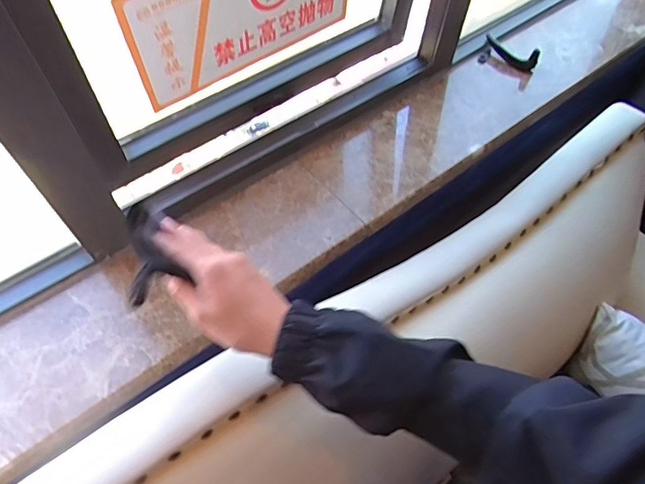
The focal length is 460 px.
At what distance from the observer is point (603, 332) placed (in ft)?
2.213

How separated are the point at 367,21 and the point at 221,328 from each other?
0.593m

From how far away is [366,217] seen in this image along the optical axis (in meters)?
0.618

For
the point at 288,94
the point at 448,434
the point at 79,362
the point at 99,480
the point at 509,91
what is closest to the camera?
the point at 448,434

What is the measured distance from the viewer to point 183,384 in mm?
447

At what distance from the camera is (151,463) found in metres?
0.423

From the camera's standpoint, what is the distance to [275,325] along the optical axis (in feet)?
1.255

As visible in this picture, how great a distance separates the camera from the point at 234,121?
665 mm

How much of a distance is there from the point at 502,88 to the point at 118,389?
2.441 ft

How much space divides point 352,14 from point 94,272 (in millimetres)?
543

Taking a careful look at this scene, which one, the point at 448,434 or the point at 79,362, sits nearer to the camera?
the point at 448,434

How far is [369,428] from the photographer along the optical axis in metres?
0.377

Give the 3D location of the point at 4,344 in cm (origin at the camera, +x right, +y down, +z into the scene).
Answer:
(-35.7, 11.5, 51.7)

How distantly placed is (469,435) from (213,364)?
0.247 meters

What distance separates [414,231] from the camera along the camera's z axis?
2.691 ft

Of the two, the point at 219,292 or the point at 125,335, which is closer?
the point at 219,292

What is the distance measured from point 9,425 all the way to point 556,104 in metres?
0.900

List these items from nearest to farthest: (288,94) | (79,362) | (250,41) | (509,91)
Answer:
(79,362)
(250,41)
(288,94)
(509,91)

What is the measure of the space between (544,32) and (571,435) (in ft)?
2.883

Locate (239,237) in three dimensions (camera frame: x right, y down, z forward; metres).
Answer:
(-0.108, -0.005, 0.599)

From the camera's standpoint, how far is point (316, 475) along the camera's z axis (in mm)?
488

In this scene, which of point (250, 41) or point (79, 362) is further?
point (250, 41)

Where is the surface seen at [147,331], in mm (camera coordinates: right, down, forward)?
(-200, 102, 526)
